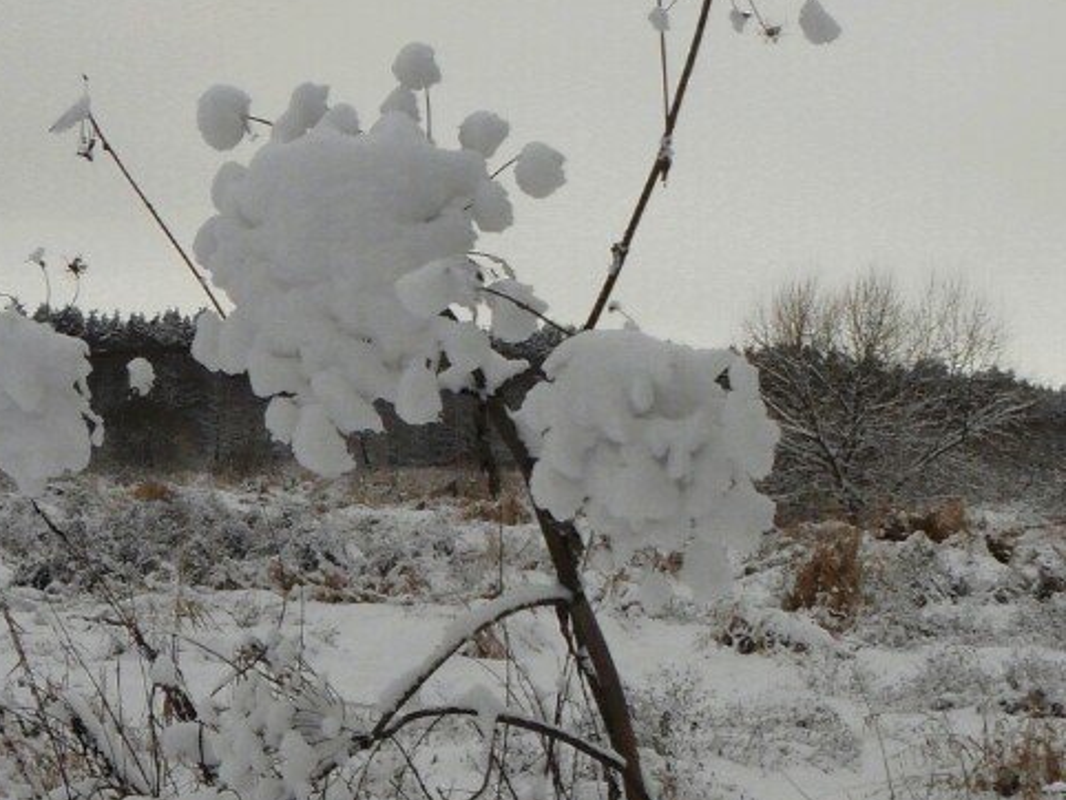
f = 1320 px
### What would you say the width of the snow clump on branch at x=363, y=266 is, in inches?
22.2

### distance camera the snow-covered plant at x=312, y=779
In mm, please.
2188

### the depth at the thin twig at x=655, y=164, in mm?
2045

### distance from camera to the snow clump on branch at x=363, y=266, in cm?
178.2

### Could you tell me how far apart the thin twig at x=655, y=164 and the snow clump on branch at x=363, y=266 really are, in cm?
55.5

